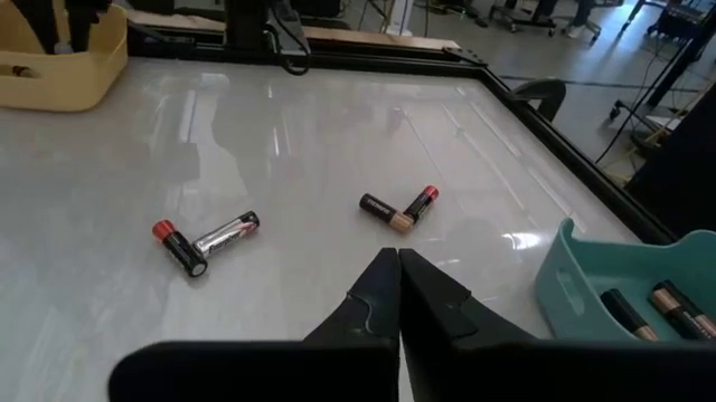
Question: Need depth of point column 514, row 46 from the camera. Measure in cm. No need to be exact. Number only.
Answer: 362

Question: Need depth of point column 302, row 155 from the camera. Measure in cm. No need to be exact. Number only.
Answer: 36

Question: Need depth of point column 345, row 86 from the camera. Measure in cm. No need to be exact. Number only.
Answer: 49

Question: Need depth of point column 521, row 181 from the camera. Measure in cm. No need to be exact. Number only.
Answer: 40

